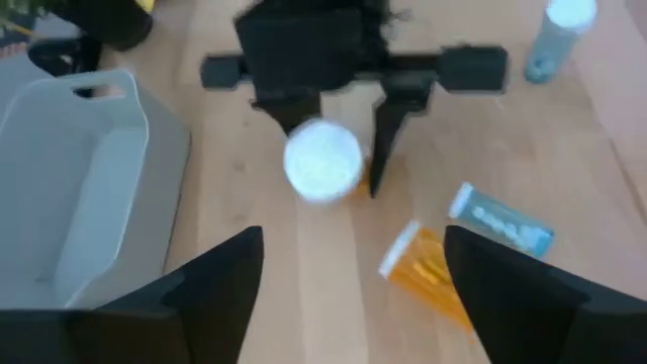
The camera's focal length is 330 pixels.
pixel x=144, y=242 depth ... 26 centimeters
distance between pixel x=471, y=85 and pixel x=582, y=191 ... 13 centimeters
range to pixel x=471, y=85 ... 16 centimeters
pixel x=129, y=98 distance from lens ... 30 centimeters
